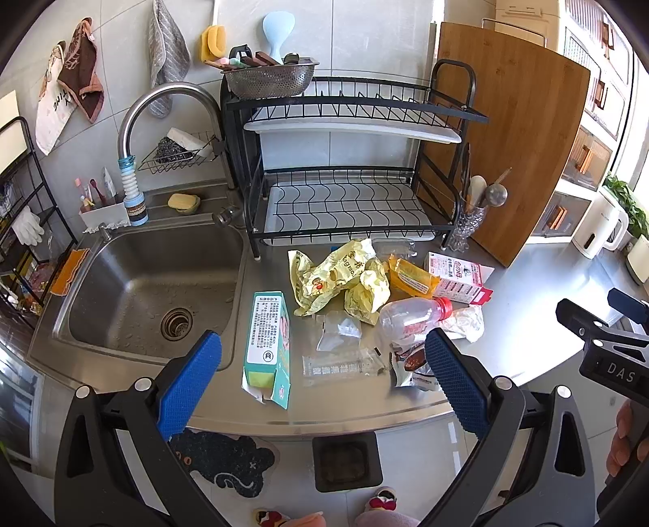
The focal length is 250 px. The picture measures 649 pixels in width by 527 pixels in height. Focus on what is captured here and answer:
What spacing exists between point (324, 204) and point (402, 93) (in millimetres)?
345

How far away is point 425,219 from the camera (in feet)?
1.74

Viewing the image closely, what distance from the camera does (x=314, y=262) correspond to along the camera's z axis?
0.49m

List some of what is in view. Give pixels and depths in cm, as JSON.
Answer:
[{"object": "pink-white carton", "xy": [460, 280], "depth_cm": 39.0}, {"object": "black dish rack", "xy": [349, 195], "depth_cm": 58.6}, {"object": "sink", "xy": [150, 292], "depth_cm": 69.2}, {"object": "orange packet", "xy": [410, 278], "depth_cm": 38.7}, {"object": "red cap", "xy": [443, 309], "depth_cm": 37.4}, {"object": "teal carton", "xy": [268, 345], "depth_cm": 29.0}]

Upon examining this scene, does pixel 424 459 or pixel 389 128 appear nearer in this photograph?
pixel 389 128

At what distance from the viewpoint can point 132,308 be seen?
638 millimetres

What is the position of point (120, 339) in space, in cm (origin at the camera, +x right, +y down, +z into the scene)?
(-63.6, 24.3, 55.6)

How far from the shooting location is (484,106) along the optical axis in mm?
363

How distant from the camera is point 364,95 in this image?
49.1cm

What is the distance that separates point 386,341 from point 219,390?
27.2 centimetres

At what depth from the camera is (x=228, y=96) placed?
291mm

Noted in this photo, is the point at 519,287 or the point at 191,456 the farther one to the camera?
the point at 191,456

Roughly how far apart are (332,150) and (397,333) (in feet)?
1.55

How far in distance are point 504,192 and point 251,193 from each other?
47.7 centimetres

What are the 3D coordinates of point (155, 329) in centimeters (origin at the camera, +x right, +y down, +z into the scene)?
(-51.3, 20.7, 61.1)

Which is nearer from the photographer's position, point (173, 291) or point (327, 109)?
point (327, 109)

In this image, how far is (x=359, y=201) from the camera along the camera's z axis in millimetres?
569

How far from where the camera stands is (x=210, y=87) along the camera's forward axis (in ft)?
1.42
